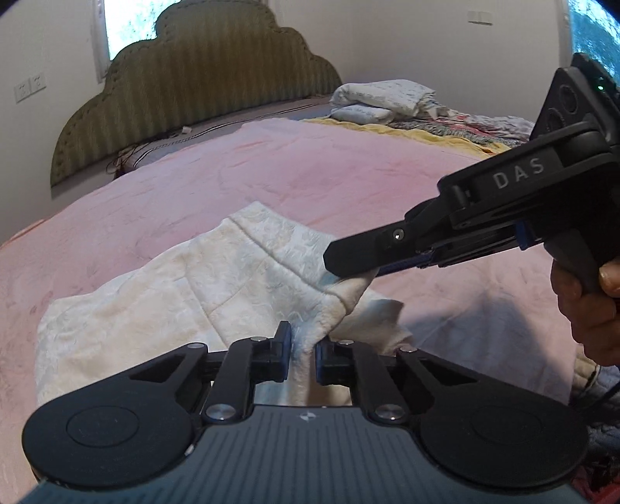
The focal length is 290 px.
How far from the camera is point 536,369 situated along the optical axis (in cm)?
15.3

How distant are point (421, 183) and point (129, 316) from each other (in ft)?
1.393

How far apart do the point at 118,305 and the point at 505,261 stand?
0.375m

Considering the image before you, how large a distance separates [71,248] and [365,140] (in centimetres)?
64.6

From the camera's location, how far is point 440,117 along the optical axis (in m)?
0.997

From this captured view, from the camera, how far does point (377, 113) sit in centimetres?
90.8

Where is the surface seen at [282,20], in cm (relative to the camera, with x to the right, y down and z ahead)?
(-18.2, -163.7, 146.9)

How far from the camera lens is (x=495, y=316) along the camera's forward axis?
0.660ft

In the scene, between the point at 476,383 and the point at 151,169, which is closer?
the point at 476,383

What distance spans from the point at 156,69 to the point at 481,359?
1646 millimetres

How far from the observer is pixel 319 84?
190.4cm

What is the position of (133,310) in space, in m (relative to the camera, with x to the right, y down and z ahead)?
(-0.145, 0.042, 0.206)

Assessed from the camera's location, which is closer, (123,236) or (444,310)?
(444,310)

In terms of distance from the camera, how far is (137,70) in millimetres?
1009

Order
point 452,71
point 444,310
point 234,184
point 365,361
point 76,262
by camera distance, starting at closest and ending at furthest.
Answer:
point 365,361
point 444,310
point 76,262
point 234,184
point 452,71

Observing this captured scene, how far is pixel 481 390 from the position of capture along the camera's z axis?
0.209 feet

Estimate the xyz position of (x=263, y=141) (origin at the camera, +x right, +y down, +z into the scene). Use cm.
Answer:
(-11.3, -29.4, 67.0)

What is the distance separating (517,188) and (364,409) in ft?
0.267

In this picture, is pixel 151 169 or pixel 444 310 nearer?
pixel 444 310

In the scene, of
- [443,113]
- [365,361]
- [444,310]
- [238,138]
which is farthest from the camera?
[443,113]

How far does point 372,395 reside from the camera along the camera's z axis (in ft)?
0.226

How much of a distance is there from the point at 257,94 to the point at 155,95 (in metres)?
0.677

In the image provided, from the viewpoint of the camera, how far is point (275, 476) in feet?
0.145
